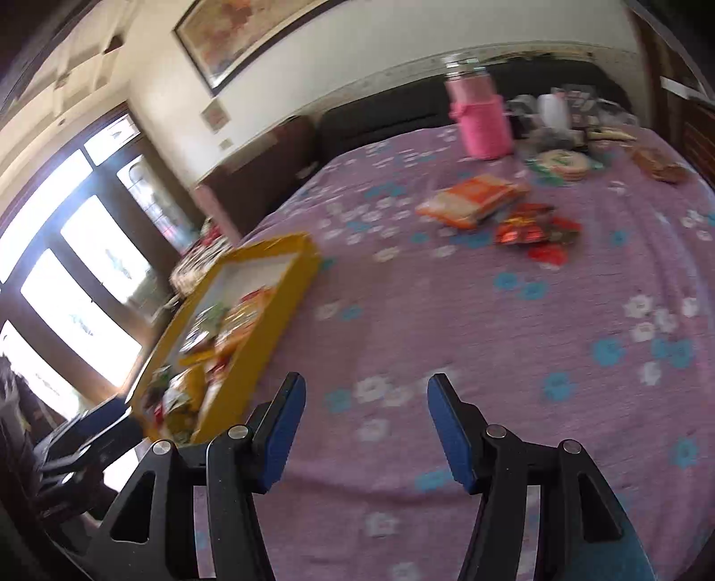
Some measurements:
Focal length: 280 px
Q: What's the range from the camera to the spot at pixel x=157, y=240 (cm)? Don't use digits.
A: Two hundred forty-four centimetres.
Q: Which one is deeper in the image, the spot at pixel x=141, y=270 or the spot at pixel x=598, y=277?
A: The spot at pixel x=141, y=270.
Q: Along the viewing direction, how far away is the spot at pixel x=418, y=166 (cm)? Don't use digits.
A: Forty-five centimetres.
Q: Can you tell me which is farther away, the spot at pixel x=178, y=285 or the spot at pixel x=466, y=299?
A: The spot at pixel x=178, y=285.
Q: How far back from the lens is the spot at pixel x=322, y=154 (cm)? Don't use digits.
A: One hundred sixty centimetres.
Q: What is the true 3D distance from the spot at pixel x=466, y=299 to the spot at pixel x=598, y=277 (cm)? Don't use digits.
A: Thirteen centimetres.
